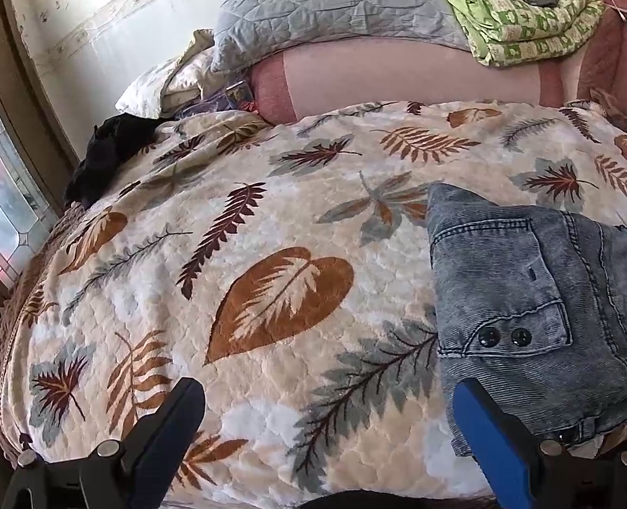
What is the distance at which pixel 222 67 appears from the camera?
666 mm

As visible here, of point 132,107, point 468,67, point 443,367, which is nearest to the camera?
point 443,367

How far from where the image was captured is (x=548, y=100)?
1.959ft

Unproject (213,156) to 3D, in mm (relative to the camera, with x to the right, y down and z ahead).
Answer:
(-202, -201, 612)

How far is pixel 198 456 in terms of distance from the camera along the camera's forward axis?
0.213 m

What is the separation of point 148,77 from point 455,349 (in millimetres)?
940

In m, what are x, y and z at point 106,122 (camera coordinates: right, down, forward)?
(-0.585, -0.392, 0.719)

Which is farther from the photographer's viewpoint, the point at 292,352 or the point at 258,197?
the point at 258,197

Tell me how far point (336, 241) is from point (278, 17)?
59.1 centimetres

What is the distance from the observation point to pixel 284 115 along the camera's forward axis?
0.731m

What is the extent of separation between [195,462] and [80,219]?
63.9 centimetres

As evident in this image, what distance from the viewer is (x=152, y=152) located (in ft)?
2.388

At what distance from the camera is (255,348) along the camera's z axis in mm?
262

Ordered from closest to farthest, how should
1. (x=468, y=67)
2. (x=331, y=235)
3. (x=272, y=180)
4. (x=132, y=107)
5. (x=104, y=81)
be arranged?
(x=331, y=235) → (x=272, y=180) → (x=468, y=67) → (x=132, y=107) → (x=104, y=81)

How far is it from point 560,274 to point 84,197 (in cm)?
88.9

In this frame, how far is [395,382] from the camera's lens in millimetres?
220

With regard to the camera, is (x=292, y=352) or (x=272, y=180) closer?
(x=292, y=352)

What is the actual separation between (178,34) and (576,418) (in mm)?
1246

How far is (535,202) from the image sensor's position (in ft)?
1.111

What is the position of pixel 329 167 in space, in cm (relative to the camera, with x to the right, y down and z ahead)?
(2.4, -13.3, 47.8)

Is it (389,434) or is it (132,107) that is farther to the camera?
(132,107)

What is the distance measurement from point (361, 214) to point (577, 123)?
2.024 feet

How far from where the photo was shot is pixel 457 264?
229 mm
